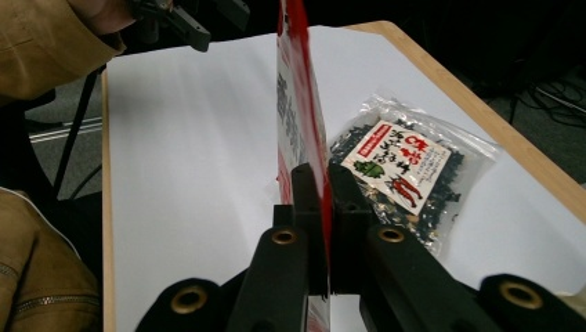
The camera sees the spot at (561, 21) at a depth of 125.8 centimetres.
The range from the camera to the spot at (214, 50) is 53.5 centimetres.
The spot at (76, 241) is at a depth of 39.1 centimetres.
Between the spot at (319, 139) and the spot at (449, 253), the object deeper in the scene is the spot at (449, 253).
In camera coordinates, the spot at (170, 174) has a depth of 36.7 centimetres.
In this image, the depth of the spot at (514, 273) is roughly 31.0 centimetres.
